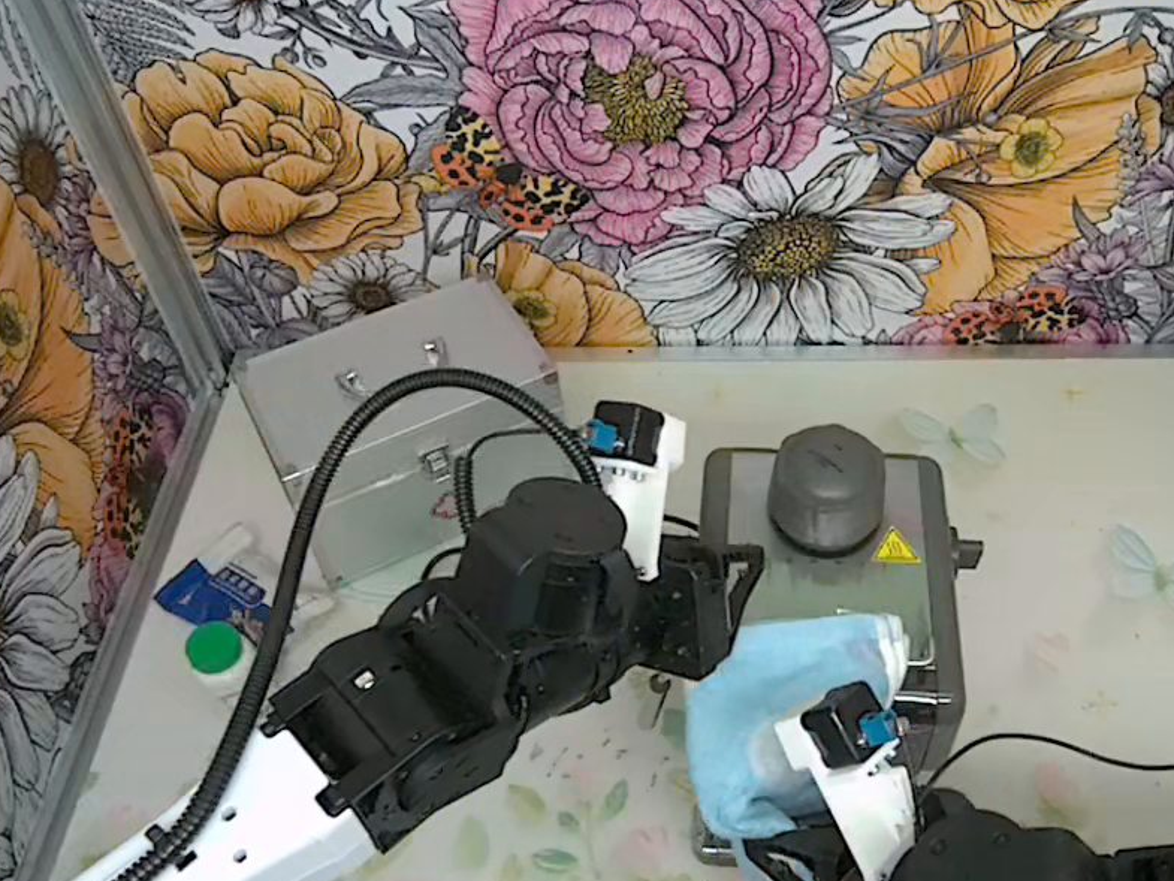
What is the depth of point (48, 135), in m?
0.981
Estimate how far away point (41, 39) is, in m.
0.947
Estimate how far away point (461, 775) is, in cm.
49.5
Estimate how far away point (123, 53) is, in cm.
100.2
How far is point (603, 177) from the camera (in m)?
1.103
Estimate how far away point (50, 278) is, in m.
0.983
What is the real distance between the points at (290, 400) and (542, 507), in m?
0.564
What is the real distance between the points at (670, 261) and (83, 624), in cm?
65.6
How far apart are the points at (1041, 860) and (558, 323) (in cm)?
91.9
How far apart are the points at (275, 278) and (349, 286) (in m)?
0.076
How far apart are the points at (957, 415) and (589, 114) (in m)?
0.484
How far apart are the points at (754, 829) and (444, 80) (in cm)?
73.1
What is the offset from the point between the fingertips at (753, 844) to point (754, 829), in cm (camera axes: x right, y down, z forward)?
0.0, -1.9, -3.3
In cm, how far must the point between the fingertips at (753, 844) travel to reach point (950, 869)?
19.7
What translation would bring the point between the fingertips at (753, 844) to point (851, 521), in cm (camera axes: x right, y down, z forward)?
6.9, -17.5, 11.0
